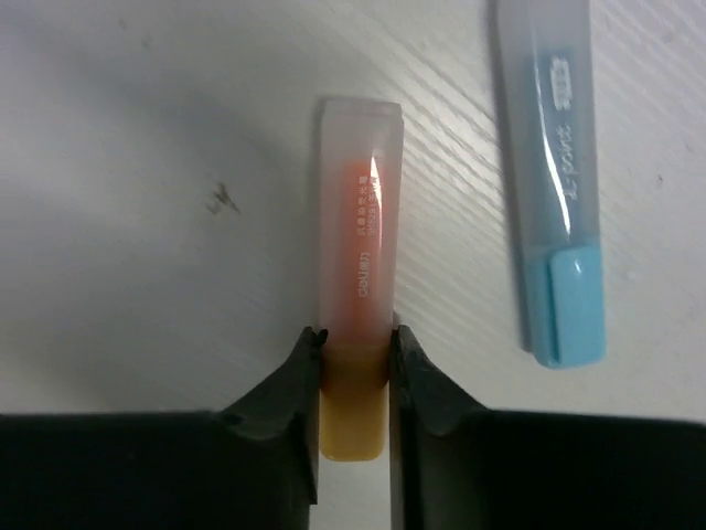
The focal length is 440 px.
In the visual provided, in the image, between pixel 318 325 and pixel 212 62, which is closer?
pixel 212 62

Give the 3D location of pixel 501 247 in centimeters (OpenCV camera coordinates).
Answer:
(4.6, -0.7, 14.1)

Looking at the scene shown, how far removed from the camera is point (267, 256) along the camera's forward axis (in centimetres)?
14.0

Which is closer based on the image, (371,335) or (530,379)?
(371,335)

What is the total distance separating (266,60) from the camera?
0.398ft

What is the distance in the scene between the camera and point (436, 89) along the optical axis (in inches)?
4.92

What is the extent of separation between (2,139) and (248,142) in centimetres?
7.2

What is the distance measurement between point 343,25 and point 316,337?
0.089 metres

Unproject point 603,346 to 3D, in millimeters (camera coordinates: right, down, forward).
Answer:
(79, 25, 139)

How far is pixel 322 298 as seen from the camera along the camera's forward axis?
0.437ft

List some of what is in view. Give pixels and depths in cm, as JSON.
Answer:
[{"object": "orange highlighter", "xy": [359, 277], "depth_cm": 12.6}]

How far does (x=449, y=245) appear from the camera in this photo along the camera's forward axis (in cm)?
14.0

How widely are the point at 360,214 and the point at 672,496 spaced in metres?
0.100

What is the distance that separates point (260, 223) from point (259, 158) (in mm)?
20

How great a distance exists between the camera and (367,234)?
12.4 cm

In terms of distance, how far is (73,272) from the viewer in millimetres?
140

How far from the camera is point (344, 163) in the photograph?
0.122 metres
